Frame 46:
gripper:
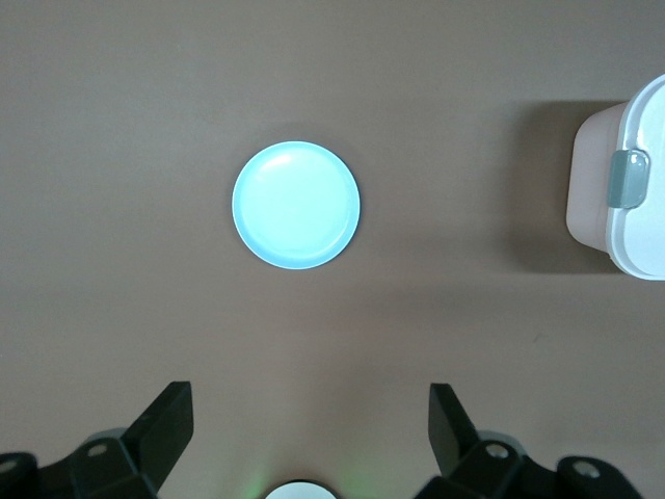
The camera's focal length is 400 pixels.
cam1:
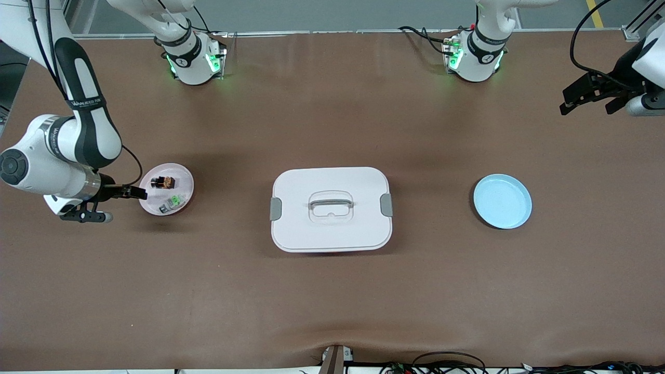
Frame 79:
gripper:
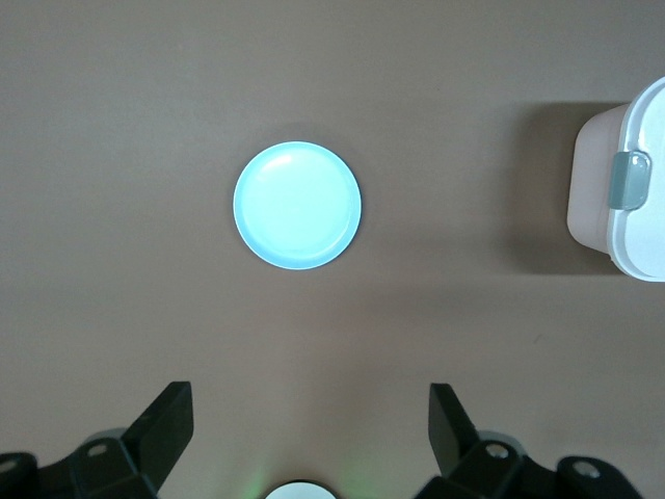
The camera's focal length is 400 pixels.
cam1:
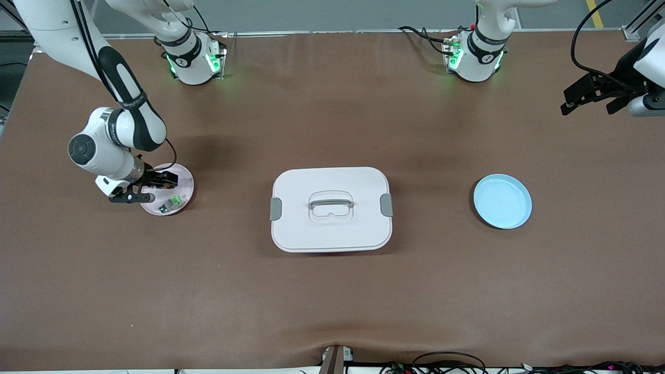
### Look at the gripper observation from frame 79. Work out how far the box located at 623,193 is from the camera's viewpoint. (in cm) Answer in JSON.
{"value_cm": 45.5}

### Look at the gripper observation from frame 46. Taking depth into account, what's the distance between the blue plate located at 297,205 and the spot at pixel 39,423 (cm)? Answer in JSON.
{"value_cm": 55.9}

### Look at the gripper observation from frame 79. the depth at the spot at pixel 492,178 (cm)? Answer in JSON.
{"value_cm": 60.2}

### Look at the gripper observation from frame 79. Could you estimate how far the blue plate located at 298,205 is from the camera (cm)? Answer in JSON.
{"value_cm": 60.1}

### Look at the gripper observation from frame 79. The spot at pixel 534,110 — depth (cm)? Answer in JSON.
{"value_cm": 58.4}

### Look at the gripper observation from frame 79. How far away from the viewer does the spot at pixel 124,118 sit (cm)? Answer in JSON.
{"value_cm": 57.5}

